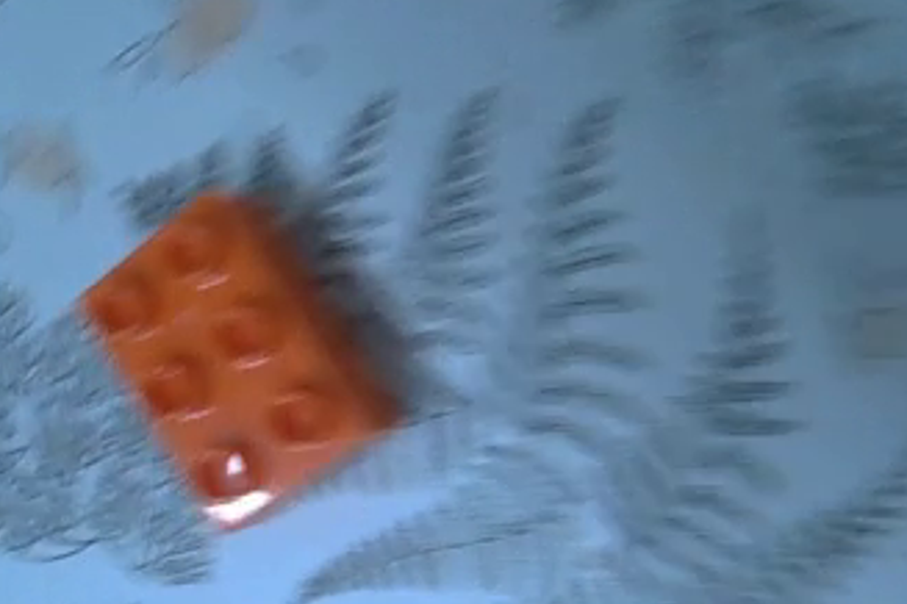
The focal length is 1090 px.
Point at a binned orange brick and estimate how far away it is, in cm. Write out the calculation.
Location: (256, 389)
Opposite edges: (156, 232), (315, 480)
Size in pixels = sqrt((315 - 156)^2 + (480 - 232)^2) = 295 px
Physical size ≈ 4.8 cm
Depth = focal length * physical size / size in pixels = 1090 * 4.8 / 295 = 17.7 cm
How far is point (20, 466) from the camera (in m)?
0.21
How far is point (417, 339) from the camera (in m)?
0.19
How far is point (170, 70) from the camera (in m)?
0.20
